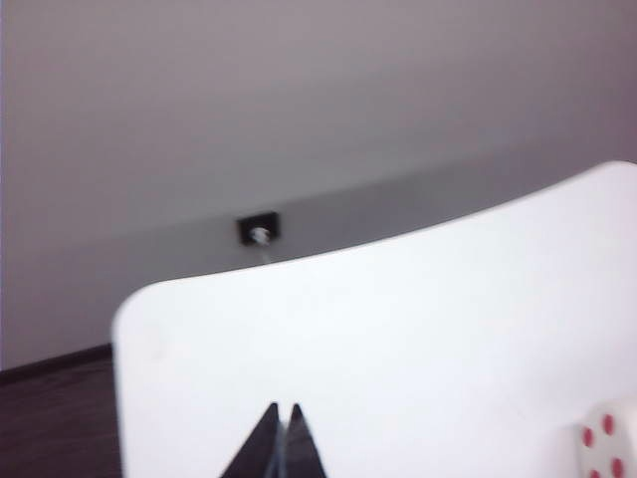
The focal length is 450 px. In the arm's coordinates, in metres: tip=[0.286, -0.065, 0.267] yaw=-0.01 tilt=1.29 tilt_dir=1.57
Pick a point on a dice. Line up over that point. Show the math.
Dice: at (609, 442)
Where the gripper would land: below the picture
Error right in the picture ≈ 0.217 m
Error up in the picture ≈ 0.097 m
Picture right, in the arm's axes = (cos(yaw), sin(yaw)) = (cos(-0.01), sin(-0.01)) = (1.000, -0.010)
Picture up, in the arm's axes = (-sin(yaw), cos(yaw)) = (0.010, 1.000)
Move = error right · picture right + error up · picture up = 0.217 · (1.000, -0.010) + 0.097 · (0.010, 1.000) = (0.218, 0.095) m
Goal = tip + move = (0.286, -0.065) + (0.218, 0.095) = (0.504, 0.030) m
Length of the move = √(0.218² + 0.095²) = 0.238 m
Already lined up (within 0.02 m)? 0.238 ≥ 0.02, so no
